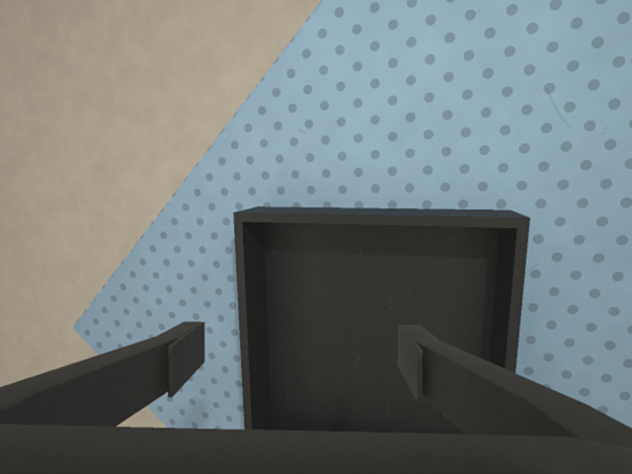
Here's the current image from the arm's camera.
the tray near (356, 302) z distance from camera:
0.308 metres
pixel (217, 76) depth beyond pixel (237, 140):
0.777 metres
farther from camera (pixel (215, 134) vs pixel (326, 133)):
pixel (215, 134)
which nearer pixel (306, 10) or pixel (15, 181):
pixel (306, 10)
